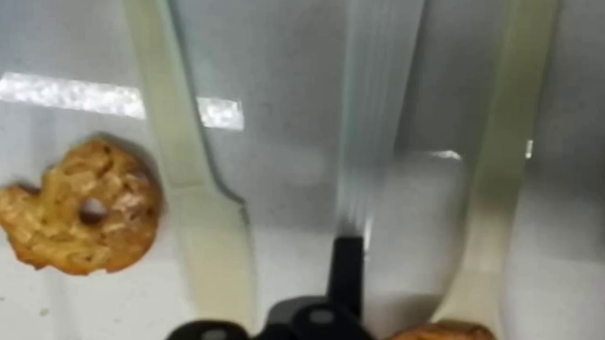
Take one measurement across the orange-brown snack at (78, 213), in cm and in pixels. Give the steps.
True size ≈ 2.9 cm
Opposite edges: (54, 166), (109, 272)
Apparent size = √((109 − 54)² + (272 − 166)²) = 119 px
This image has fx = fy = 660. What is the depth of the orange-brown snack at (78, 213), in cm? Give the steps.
Distance = focal length × true size / apparent size = 660 × 2.9 / 119 = 16.1 cm
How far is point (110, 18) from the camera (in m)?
0.144
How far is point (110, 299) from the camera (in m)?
0.176
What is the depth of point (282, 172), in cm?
16.2
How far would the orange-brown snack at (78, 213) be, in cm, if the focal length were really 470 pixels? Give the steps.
Distance = focal length × true size / apparent size = 470 × 2.9 / 119 = 11.5 cm
